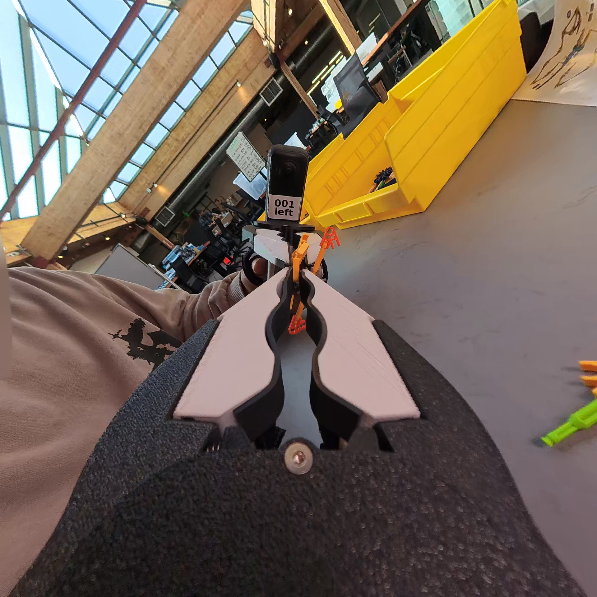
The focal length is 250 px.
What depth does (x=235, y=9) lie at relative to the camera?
3.861 m

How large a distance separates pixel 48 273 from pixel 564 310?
53.1 cm

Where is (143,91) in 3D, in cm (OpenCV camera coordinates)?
(-255.8, -341.4, 413.3)

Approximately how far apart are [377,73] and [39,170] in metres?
6.356

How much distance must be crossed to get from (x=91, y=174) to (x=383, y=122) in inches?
230.15

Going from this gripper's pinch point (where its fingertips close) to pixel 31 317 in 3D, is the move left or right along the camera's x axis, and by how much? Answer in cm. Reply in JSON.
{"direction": "left", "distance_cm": 30.3}

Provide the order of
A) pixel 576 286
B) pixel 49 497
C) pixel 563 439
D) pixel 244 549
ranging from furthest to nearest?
pixel 49 497, pixel 576 286, pixel 563 439, pixel 244 549

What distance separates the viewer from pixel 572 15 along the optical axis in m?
0.288

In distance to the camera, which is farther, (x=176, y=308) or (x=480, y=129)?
(x=176, y=308)

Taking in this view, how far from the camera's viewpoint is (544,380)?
12.3cm

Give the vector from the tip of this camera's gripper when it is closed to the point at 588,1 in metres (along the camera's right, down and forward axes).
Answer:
(0.308, -0.301, 0.114)

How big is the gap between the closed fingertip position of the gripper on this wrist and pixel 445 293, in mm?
129

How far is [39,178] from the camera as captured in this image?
499.4 centimetres

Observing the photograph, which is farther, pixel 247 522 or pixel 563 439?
pixel 563 439

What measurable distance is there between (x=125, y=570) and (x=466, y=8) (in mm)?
6366

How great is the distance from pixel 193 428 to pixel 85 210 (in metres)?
6.352

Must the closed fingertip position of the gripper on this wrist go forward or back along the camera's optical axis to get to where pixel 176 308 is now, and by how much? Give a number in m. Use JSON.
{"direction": "forward", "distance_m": 0.295}

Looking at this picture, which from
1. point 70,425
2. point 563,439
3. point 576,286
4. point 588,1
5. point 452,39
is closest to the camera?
point 563,439

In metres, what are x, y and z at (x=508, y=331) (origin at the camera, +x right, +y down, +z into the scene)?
(0.125, 0.020, 0.150)

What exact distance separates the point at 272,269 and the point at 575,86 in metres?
0.363

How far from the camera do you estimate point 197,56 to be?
4.049 metres

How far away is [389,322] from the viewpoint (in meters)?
0.224

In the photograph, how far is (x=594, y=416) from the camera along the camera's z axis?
10.1cm

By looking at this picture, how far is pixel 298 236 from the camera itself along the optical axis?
25.0 centimetres

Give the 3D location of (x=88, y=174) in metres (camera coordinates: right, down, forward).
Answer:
(-3.734, -2.203, 4.453)

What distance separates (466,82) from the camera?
0.959 ft

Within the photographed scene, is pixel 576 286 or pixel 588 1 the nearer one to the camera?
pixel 576 286
